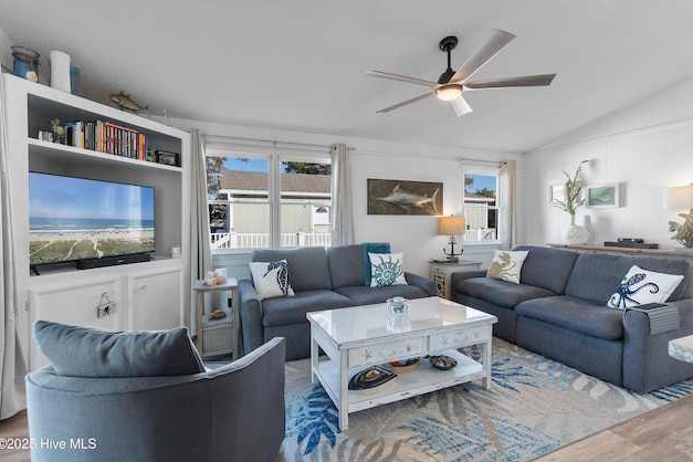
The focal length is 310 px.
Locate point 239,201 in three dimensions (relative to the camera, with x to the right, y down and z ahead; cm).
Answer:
(-132, -36, 381)

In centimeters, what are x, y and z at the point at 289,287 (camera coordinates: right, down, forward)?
(-58, 57, 310)

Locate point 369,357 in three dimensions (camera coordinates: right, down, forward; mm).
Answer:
(138, 749, 1827)

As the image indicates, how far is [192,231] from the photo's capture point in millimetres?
3338

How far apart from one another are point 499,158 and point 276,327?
15.2 ft

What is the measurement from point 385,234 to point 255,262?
196 centimetres

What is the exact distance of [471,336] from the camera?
211cm

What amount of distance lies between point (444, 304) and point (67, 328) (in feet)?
7.71

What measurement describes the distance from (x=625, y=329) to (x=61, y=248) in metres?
4.14

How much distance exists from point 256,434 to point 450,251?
4206 mm

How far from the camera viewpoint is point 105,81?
2692mm

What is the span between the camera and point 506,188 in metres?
5.19

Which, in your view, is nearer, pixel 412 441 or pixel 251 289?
pixel 412 441

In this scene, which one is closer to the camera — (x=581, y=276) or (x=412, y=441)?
(x=412, y=441)

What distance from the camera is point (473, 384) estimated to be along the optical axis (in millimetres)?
2252

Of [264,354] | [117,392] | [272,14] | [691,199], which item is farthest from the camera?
[691,199]

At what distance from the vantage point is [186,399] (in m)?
0.94

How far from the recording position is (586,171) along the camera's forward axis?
461 cm

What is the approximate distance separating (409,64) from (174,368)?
9.67ft

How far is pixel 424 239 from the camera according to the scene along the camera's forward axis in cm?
468

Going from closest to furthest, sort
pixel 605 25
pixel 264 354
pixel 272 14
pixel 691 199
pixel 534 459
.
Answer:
pixel 264 354 < pixel 534 459 < pixel 272 14 < pixel 605 25 < pixel 691 199

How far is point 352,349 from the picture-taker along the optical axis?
1.78 m

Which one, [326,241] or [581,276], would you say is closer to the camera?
[581,276]
